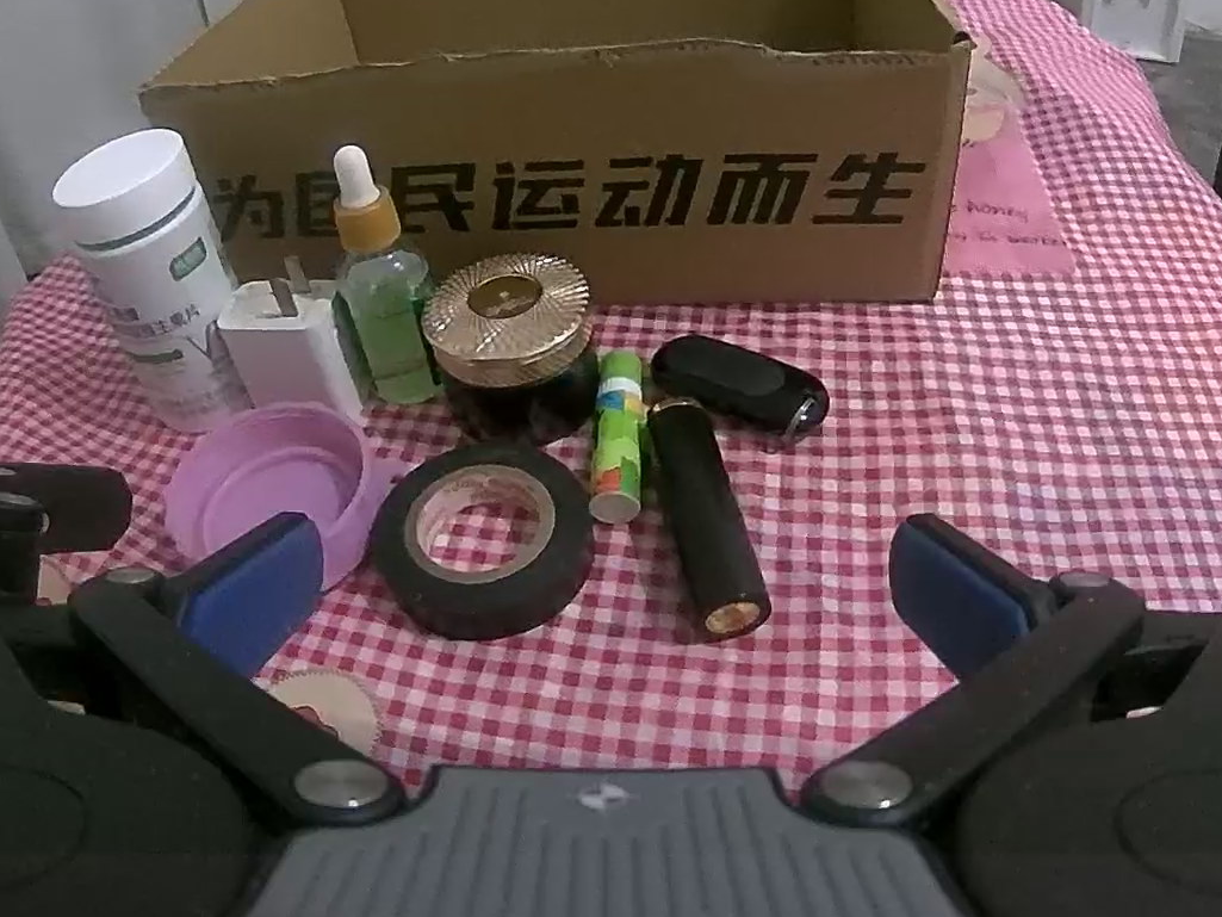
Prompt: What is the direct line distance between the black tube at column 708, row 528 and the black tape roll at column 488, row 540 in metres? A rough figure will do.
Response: 0.07 meters

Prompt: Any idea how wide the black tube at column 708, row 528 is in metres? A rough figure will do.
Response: 0.02 meters

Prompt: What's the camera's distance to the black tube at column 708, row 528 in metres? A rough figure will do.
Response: 0.25 meters

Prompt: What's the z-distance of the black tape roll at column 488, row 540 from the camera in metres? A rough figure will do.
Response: 0.27 meters

